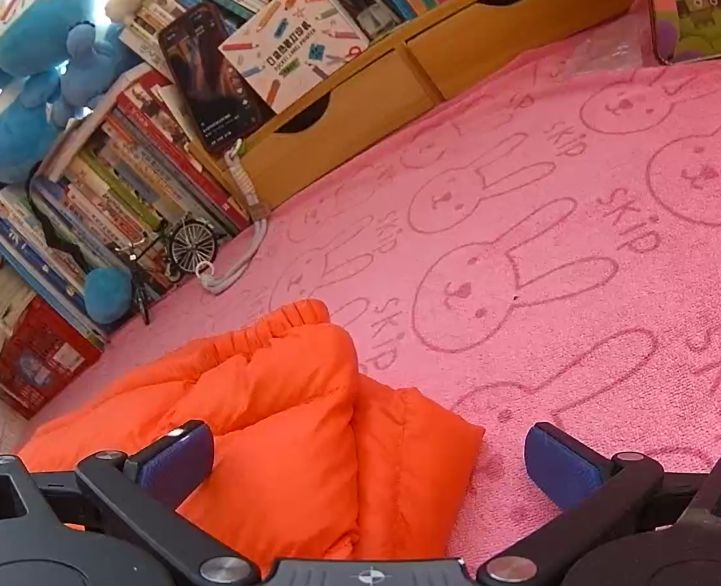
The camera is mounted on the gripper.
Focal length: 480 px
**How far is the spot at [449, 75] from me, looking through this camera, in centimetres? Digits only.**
42.3

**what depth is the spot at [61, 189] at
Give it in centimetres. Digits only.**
57.5

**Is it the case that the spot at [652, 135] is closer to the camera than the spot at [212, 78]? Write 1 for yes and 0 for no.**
1

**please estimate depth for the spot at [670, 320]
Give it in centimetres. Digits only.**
15.6

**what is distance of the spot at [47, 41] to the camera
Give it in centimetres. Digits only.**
43.8

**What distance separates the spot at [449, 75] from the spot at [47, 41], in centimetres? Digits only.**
47.0

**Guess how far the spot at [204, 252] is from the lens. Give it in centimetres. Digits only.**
59.2

